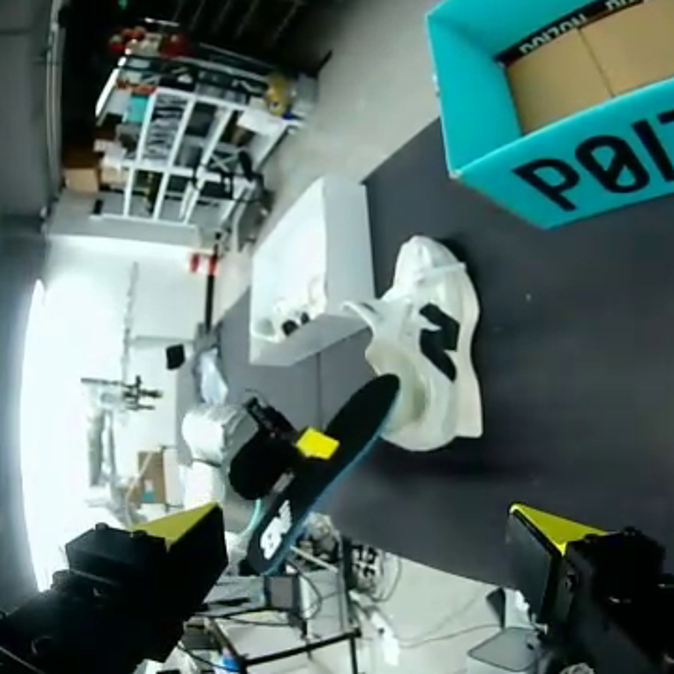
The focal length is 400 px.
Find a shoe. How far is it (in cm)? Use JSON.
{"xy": [422, 322], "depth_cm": 47.0}
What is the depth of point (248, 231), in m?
3.74
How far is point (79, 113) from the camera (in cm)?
302.3
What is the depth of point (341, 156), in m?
2.44
